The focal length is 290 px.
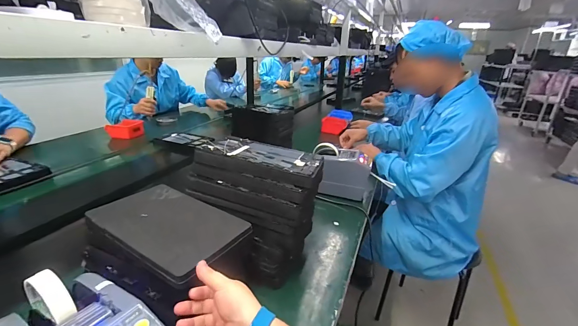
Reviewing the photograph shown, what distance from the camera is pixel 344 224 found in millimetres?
761

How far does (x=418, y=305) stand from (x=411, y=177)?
2.820 feet

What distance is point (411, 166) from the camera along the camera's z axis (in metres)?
0.947

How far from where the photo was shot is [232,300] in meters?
0.336

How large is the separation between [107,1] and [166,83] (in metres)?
1.415

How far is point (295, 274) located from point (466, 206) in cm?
71.5

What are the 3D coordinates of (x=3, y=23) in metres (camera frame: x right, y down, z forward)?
(-0.319, -0.156, 0.318)

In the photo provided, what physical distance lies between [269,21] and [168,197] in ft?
2.915

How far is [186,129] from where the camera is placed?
191.4 cm

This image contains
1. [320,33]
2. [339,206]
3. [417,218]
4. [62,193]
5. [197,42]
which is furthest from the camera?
[62,193]

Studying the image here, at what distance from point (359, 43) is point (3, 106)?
8.156 feet

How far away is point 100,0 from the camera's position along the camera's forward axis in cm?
49.0

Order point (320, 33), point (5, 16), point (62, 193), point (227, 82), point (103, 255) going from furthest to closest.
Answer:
1. point (227, 82)
2. point (62, 193)
3. point (320, 33)
4. point (103, 255)
5. point (5, 16)

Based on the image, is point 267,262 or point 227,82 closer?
point 267,262

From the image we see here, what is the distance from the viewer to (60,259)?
713 millimetres

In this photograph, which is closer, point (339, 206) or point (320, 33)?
point (339, 206)

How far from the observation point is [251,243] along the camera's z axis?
1.772 ft

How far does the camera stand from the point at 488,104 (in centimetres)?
87.3

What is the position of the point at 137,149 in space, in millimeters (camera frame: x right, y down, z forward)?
(-733, -65, 1384)

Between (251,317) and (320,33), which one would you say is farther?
(320,33)

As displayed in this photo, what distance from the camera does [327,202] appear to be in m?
0.823

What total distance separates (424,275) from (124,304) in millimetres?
1018

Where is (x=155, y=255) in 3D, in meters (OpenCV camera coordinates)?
(-0.187, 0.129, 0.398)
